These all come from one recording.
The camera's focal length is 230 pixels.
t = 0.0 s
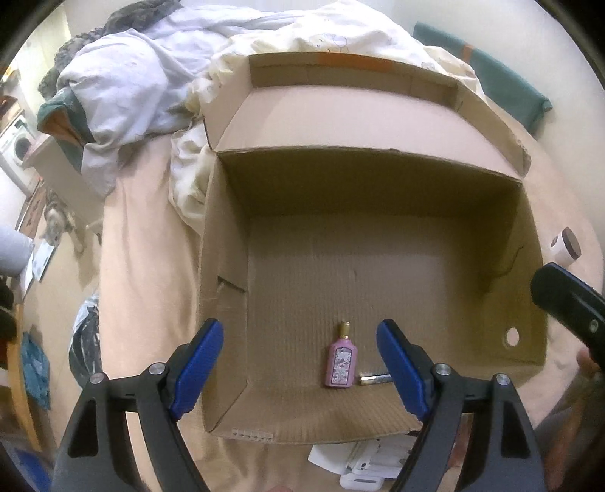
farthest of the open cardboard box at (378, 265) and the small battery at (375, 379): open cardboard box
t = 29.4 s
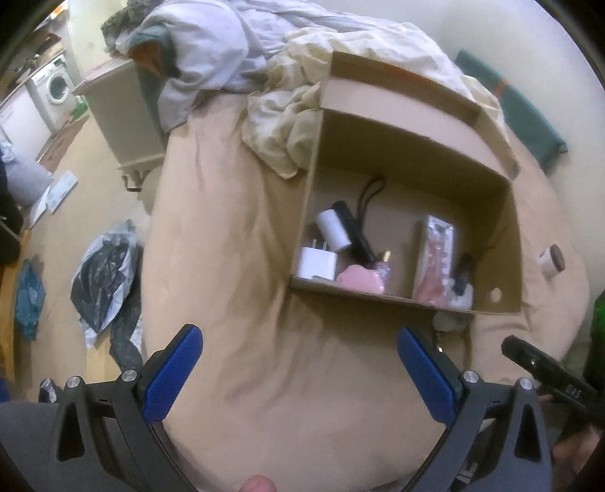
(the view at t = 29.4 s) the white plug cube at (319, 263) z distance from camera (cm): 25
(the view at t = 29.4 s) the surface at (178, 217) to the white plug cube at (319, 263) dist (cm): 20
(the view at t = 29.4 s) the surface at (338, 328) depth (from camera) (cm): 25
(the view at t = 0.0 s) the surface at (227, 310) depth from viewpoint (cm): 16
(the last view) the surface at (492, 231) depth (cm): 26
